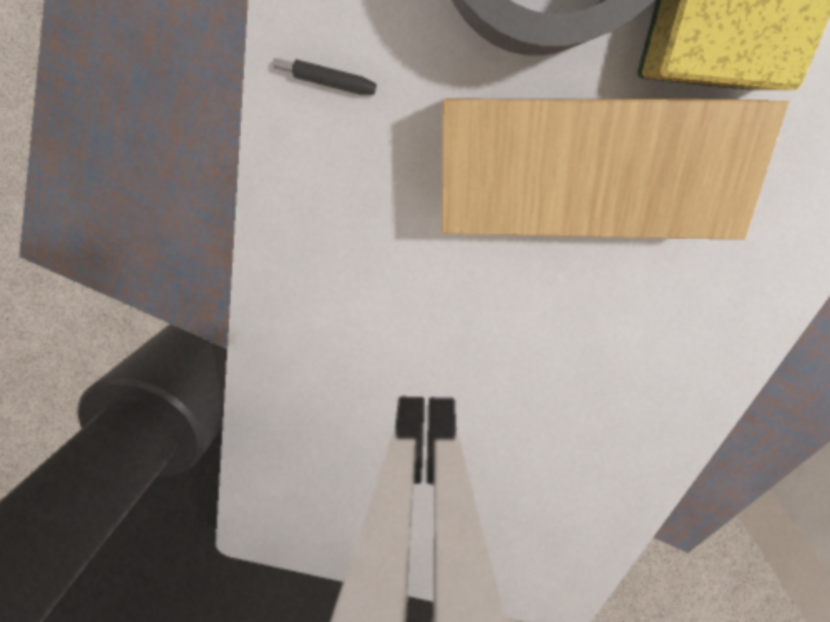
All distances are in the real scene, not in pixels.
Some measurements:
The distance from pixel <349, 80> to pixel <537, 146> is 9.8 cm.
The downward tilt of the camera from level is 62°.
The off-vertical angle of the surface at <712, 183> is 90°.
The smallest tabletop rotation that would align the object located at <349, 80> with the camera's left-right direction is 12°.
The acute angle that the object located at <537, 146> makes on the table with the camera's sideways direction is 1°.
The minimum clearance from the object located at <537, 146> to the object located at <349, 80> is 3.6 cm.
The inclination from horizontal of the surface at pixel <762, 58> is 0°.
